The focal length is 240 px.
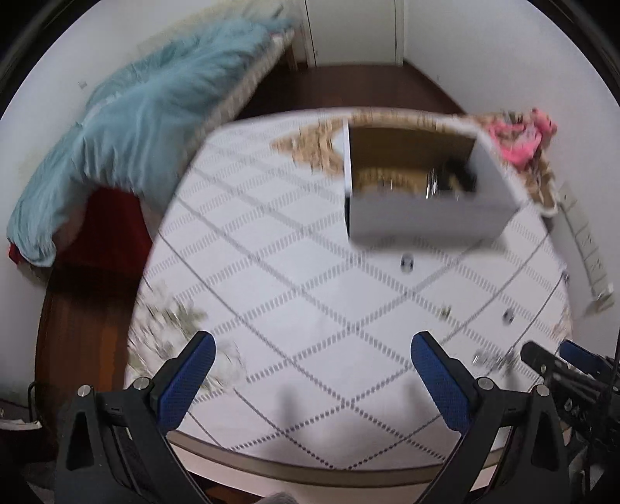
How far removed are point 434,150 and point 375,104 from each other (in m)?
1.26

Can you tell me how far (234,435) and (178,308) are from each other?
0.486ft

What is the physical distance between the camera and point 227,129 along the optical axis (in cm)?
39.7

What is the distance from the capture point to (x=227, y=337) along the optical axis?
0.21 m

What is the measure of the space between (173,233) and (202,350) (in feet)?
0.83

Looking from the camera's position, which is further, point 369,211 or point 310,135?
point 310,135

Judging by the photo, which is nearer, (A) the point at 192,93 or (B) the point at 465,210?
(B) the point at 465,210

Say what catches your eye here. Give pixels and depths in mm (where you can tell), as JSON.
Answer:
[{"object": "white cardboard box", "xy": [426, 216], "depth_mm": 198}, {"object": "table", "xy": [310, 310], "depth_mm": 217}, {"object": "wall power strip", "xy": [584, 248]}, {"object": "teal duvet", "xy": [135, 128], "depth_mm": 259}]

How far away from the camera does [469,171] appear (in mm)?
234

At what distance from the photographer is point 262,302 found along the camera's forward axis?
0.741ft

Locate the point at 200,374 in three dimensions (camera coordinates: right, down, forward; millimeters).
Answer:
(-48, 48, 87)

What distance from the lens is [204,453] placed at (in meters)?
0.16

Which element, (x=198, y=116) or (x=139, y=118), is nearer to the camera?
(x=139, y=118)

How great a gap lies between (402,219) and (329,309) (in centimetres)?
10.7

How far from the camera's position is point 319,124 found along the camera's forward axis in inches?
14.14

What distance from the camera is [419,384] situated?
172 mm

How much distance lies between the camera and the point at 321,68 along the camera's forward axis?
5.300ft

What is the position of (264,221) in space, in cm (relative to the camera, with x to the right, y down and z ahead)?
(-5.5, -4.9, 27.2)
